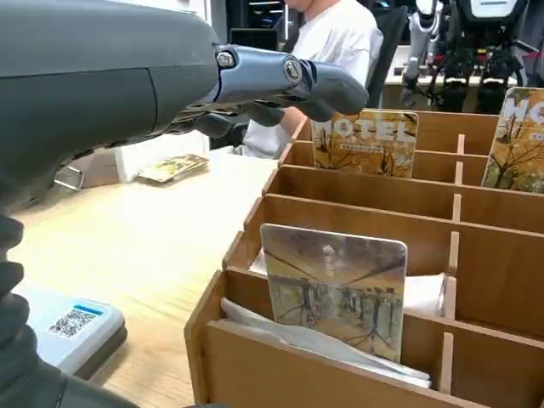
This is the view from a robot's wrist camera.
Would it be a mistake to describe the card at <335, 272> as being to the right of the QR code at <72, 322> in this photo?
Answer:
no
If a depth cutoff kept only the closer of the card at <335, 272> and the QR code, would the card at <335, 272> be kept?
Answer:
yes
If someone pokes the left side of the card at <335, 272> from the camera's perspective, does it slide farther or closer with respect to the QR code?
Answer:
farther
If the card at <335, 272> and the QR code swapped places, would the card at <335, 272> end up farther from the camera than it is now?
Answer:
yes
